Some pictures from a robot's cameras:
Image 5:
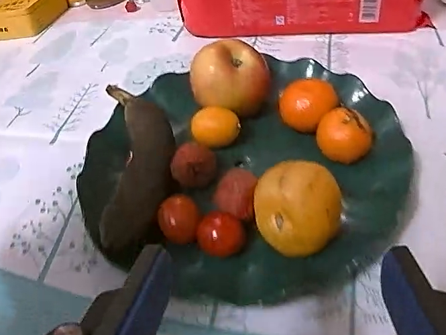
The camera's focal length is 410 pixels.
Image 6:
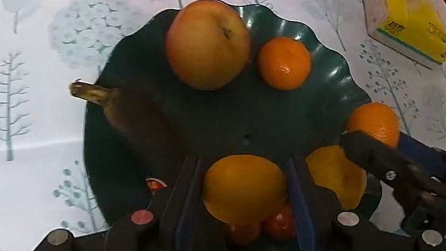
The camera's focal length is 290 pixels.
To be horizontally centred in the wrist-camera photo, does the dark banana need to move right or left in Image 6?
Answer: Right
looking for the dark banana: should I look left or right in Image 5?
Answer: Left
